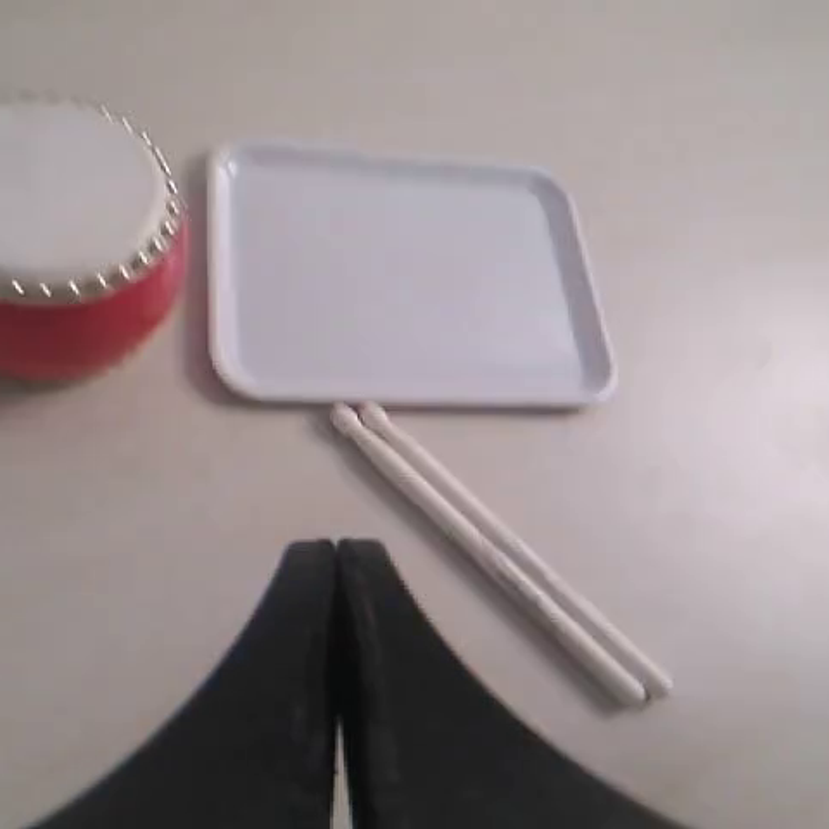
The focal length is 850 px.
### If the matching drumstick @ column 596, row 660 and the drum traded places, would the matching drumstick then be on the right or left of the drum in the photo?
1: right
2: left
2: left

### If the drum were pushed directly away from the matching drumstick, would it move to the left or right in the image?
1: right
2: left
2: left

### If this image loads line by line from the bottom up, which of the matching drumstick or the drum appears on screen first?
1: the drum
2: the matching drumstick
2: the matching drumstick

